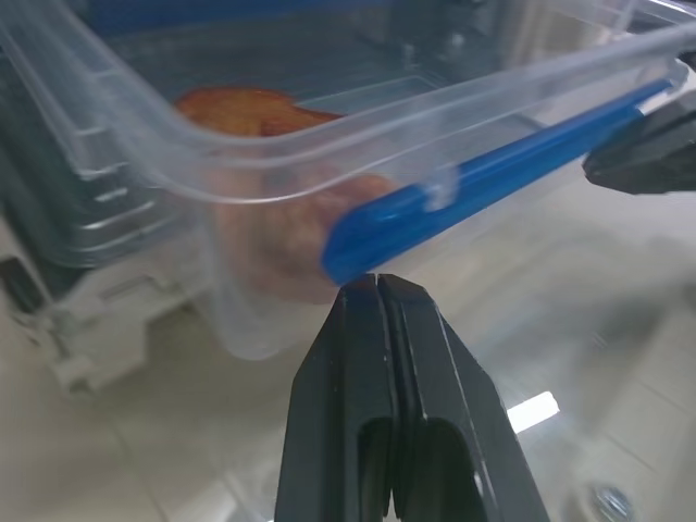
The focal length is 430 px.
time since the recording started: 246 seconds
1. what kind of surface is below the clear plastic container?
it's a pale, shiny surface with light reflecting off it.
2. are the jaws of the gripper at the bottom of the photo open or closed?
they look closed, with the two tips pressed together.
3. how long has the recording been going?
it's been going for 246 seconds.
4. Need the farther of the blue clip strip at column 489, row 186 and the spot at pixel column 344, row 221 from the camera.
The blue clip strip at column 489, row 186
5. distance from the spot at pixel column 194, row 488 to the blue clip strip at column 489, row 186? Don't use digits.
Twelve centimetres
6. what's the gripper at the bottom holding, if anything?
nothing that i can see between its jaws
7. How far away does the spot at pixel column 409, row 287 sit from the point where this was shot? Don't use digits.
Eight centimetres
